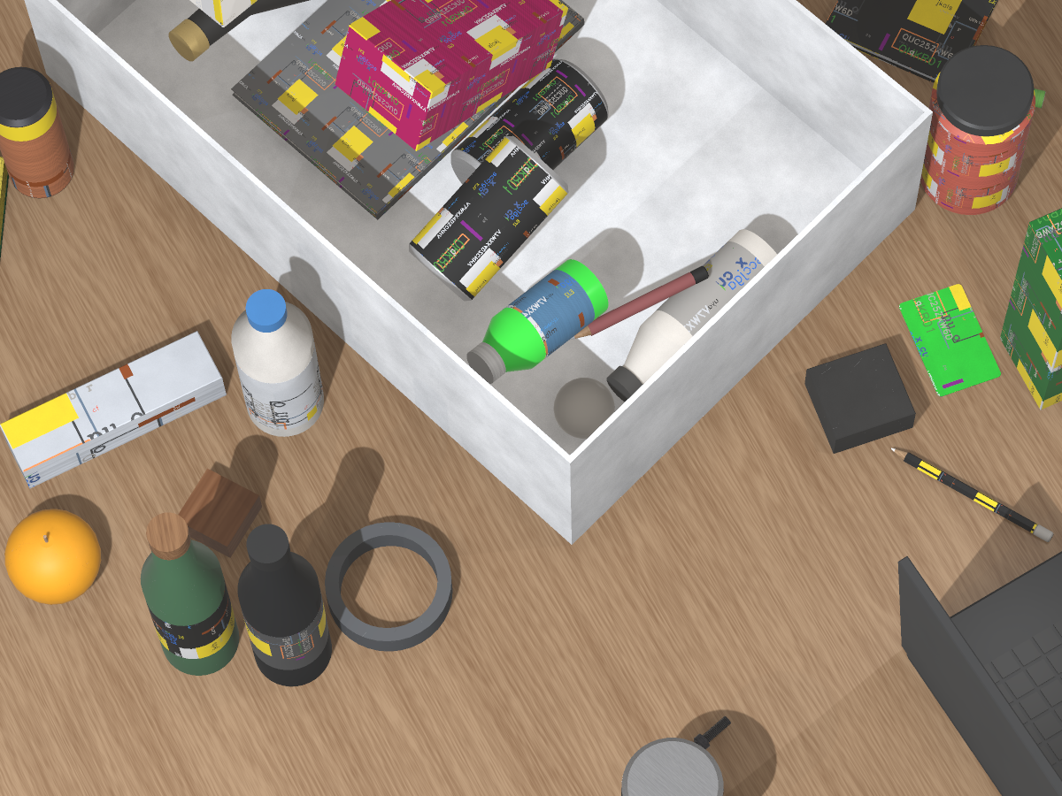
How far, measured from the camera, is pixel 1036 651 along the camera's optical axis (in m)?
2.74

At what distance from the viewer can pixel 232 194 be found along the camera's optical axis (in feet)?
9.20

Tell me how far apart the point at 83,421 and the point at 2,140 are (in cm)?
23.4

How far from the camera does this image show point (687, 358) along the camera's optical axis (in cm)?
269.1

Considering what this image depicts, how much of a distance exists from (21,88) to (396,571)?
1.566 ft

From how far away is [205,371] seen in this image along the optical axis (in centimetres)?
282.1

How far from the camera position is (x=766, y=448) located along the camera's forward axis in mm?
2826

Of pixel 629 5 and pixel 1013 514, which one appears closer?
pixel 1013 514

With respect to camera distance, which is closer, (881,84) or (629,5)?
(881,84)

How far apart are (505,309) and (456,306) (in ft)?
0.39

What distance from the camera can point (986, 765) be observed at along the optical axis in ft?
8.85

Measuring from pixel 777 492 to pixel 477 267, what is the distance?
0.29m

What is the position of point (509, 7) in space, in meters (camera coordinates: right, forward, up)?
(-0.017, 2.832, 0.307)

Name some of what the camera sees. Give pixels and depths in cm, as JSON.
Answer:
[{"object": "can", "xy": [539, 118], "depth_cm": 286.7}, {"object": "block", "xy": [219, 512], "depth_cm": 278.7}]

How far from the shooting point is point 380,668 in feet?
9.06

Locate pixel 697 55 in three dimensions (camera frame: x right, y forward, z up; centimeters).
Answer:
(13.7, 296.1, 28.2)

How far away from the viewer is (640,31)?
2970 millimetres

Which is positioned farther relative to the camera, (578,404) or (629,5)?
(629,5)
